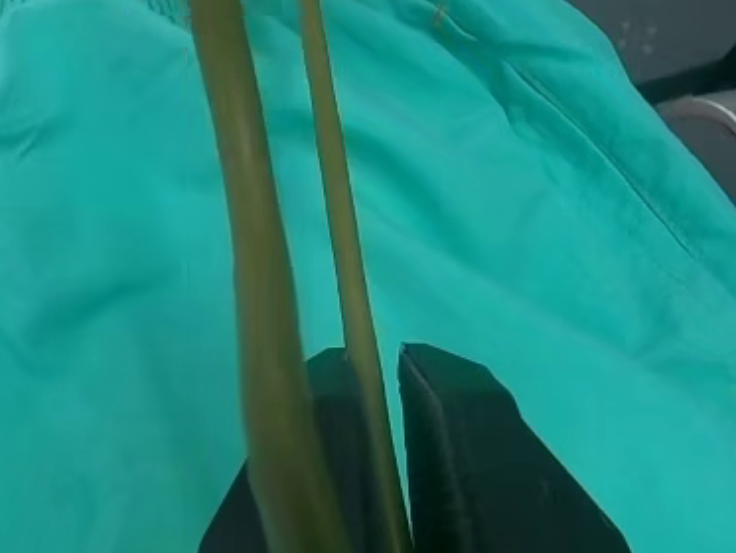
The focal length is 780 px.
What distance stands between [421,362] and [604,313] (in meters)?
0.112

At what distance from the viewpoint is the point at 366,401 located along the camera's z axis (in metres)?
0.080

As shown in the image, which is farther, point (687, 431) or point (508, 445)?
point (687, 431)

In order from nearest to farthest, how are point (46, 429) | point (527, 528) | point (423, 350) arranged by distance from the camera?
point (527, 528) < point (423, 350) < point (46, 429)

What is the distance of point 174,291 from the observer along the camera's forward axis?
18.1 cm

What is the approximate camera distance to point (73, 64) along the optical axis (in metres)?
0.190

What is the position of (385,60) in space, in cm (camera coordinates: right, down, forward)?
(0.5, -5.8, 21.4)

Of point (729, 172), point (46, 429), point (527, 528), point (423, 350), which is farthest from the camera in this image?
point (729, 172)

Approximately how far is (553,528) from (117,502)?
0.380ft

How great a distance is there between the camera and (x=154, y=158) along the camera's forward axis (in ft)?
0.631

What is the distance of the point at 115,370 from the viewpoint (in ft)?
0.560

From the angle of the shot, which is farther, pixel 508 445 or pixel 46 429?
pixel 46 429

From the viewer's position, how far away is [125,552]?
0.152m

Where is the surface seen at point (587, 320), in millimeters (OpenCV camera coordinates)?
(52, 11, 190)

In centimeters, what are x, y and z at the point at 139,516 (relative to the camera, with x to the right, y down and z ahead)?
(-4.7, 4.9, 15.6)

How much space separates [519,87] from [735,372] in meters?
0.089

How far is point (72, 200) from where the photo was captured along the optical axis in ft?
0.607

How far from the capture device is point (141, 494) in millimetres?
158

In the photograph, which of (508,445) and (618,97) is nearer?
(508,445)

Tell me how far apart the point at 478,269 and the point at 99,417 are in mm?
94

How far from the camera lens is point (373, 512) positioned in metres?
0.070

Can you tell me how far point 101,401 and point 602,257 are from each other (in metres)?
0.124
